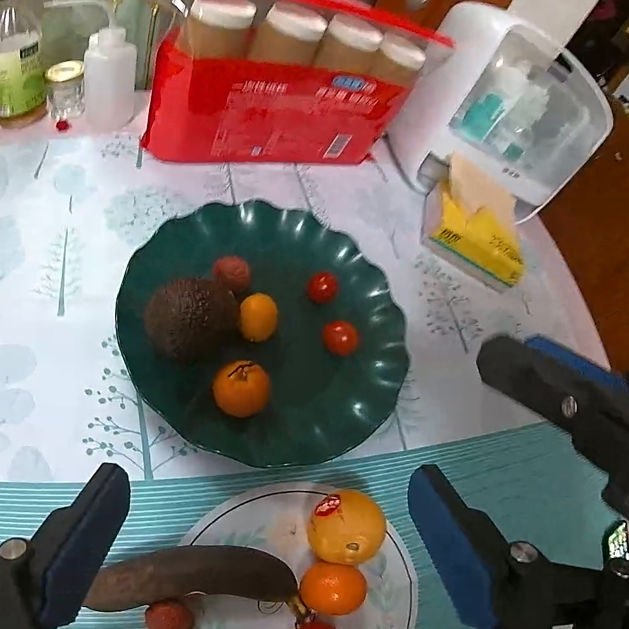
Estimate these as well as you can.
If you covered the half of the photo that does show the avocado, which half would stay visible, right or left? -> Right
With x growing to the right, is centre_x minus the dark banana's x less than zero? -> No
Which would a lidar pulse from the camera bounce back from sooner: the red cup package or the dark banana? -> The dark banana
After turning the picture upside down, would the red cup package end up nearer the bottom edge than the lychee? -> Yes
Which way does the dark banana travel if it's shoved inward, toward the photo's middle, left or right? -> Right
